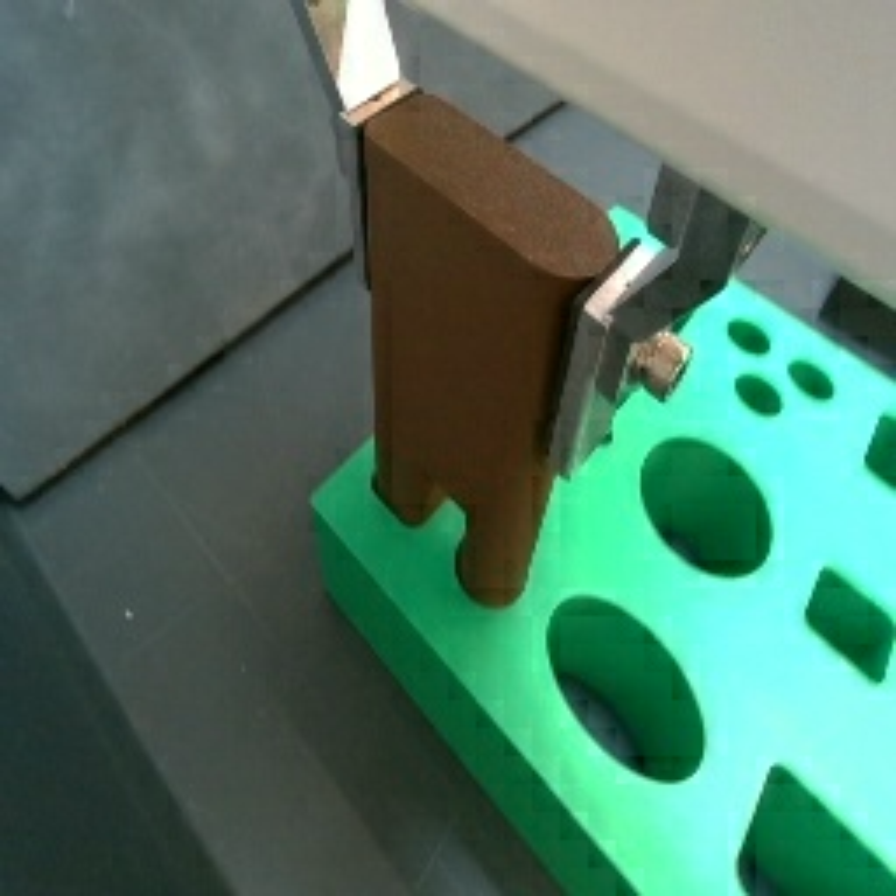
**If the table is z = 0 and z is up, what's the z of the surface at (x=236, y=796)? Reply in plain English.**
Its height is 0.0 cm.

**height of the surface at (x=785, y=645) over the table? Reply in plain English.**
Its height is 4.9 cm.

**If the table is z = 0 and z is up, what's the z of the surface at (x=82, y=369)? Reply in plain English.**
Its height is 2.5 cm.

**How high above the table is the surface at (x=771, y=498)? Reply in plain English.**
Its height is 5.0 cm.

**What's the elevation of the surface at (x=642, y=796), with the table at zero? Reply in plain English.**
It's 4.9 cm up.

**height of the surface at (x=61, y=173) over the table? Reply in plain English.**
It's 7.6 cm up.

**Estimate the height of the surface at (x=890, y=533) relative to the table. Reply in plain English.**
Its height is 4.9 cm.

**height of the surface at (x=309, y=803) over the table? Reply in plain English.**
Its height is 0.0 cm.

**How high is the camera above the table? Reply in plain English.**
It's 21.7 cm up.

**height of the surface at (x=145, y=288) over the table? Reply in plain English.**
Its height is 3.5 cm.

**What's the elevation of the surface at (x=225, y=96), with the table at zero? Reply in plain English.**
Its height is 7.7 cm.

